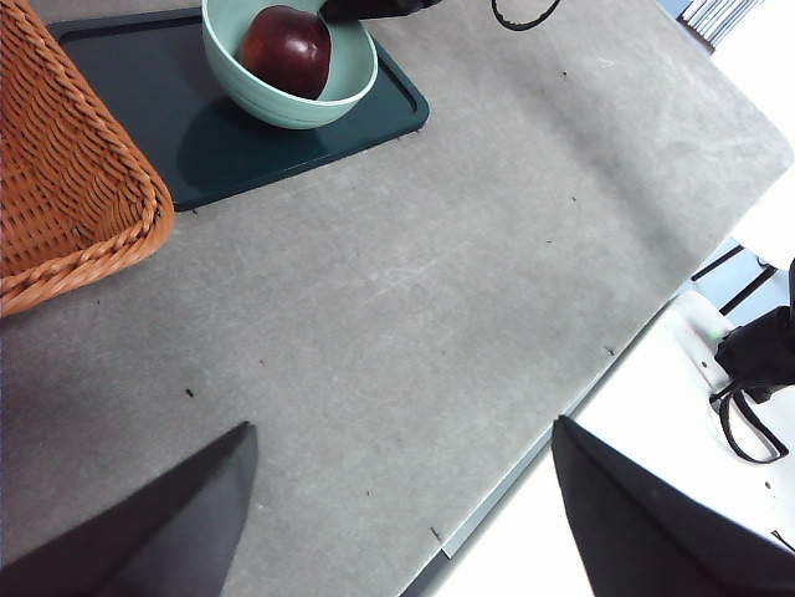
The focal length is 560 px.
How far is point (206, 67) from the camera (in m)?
0.43
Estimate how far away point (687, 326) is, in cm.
51.6
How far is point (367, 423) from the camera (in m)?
0.34
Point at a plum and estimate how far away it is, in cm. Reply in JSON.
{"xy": [290, 47], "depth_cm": 38.1}
